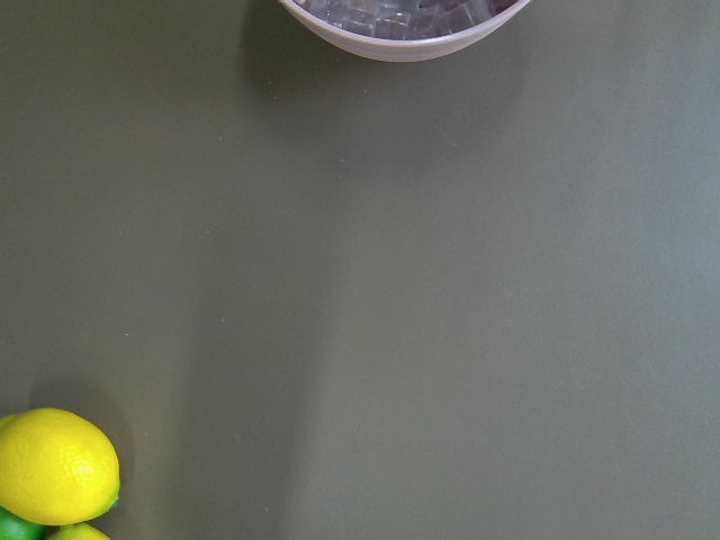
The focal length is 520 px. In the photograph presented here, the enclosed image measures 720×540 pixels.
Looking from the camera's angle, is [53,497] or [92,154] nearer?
[53,497]

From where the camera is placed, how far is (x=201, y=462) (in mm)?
374

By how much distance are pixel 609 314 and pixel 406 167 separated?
17.5cm

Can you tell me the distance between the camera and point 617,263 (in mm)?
363

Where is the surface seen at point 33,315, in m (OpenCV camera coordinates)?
(-0.240, 0.035, 0.379)

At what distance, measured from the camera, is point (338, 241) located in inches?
14.61

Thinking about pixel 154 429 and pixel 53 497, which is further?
pixel 154 429

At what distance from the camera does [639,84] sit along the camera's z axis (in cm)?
36.3

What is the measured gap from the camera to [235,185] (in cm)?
37.4

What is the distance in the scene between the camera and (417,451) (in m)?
0.368

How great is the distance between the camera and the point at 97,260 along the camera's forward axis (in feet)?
1.239

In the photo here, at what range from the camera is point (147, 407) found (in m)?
0.376

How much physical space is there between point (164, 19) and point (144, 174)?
114 millimetres

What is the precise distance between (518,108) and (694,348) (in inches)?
8.17

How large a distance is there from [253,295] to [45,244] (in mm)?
158

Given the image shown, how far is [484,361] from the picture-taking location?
1.203 feet

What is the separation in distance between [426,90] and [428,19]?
4.8 cm

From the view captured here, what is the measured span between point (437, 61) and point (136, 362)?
30.5 centimetres

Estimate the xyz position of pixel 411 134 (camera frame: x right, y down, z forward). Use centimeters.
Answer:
(3.5, -9.5, 36.9)

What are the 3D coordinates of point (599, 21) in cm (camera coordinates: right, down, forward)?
(16.7, -17.4, 36.5)
